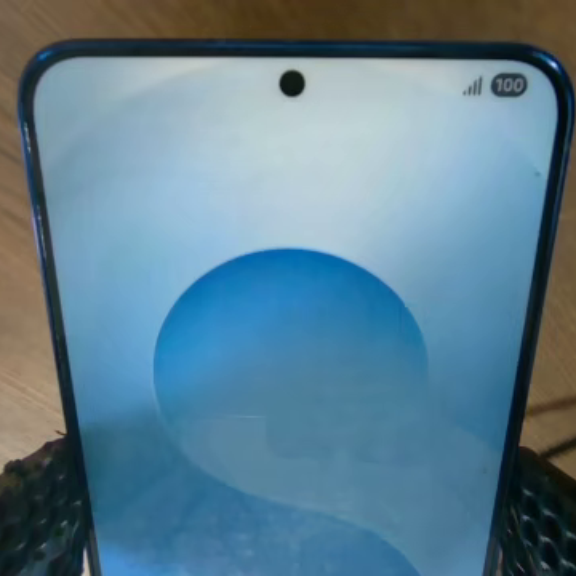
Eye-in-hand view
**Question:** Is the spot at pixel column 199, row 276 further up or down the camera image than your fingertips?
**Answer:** up

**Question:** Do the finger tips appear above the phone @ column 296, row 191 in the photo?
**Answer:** no

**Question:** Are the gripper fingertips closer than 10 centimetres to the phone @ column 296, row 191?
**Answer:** yes

